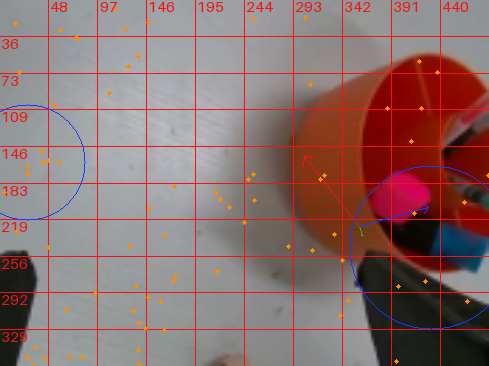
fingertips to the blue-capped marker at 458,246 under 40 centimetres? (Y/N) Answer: Y
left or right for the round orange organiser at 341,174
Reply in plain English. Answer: That's right.
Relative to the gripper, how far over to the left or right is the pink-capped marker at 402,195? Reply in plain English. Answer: Around 11.0 centimetres right.
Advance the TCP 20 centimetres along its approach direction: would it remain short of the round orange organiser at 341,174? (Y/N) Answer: N
